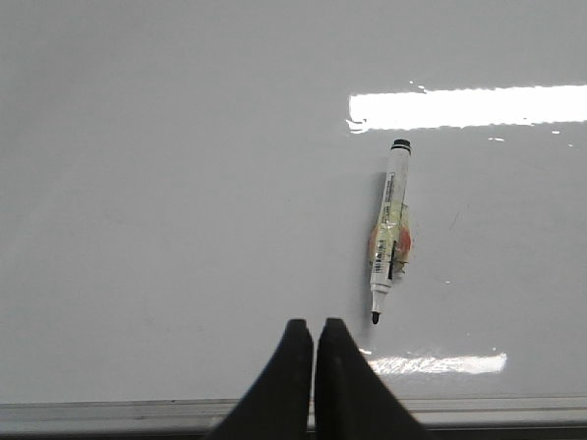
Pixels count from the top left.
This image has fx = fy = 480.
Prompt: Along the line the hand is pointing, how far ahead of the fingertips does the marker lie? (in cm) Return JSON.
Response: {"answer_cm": 21.5}

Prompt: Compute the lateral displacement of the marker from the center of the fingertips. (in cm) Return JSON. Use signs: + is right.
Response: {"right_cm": 5.4}

